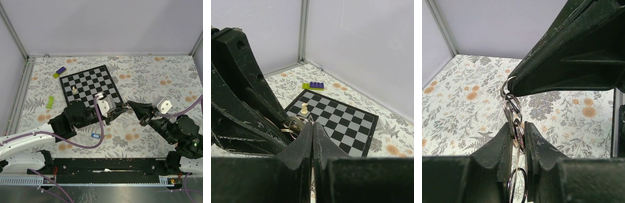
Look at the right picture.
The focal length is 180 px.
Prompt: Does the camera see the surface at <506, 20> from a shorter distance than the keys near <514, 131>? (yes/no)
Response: no

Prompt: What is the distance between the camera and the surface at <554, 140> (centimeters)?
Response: approximately 48.6 centimeters

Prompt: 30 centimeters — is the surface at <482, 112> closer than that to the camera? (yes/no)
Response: no

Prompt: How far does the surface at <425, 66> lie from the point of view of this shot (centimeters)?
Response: approximately 76.6 centimeters

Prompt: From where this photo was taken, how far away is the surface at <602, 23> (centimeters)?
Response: approximately 9.6 centimeters

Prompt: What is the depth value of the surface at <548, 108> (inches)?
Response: approximately 22.3 inches

